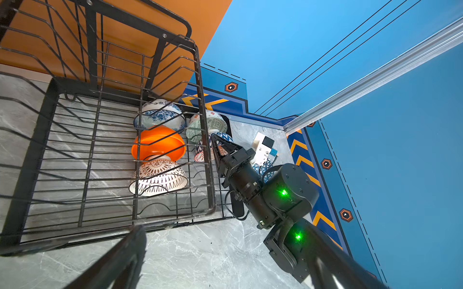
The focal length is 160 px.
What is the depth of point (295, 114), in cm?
78.3
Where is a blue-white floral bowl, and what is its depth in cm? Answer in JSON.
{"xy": [153, 117], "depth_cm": 36.7}
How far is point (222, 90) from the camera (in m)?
0.537
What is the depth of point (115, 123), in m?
0.399
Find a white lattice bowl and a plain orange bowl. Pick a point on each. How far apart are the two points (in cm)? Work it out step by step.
White lattice bowl: pixel (167, 182), depth: about 39.2 cm
Plain orange bowl: pixel (171, 142), depth: about 36.2 cm
Difference across the image: about 9.1 cm
Depth difference = 39.2 - 36.2 = 3.0 cm
Straight-line distance = sqrt(difference across the image^2 + depth difference^2) = sqrt(9.1^2 + 3.0^2) = 9.6 cm
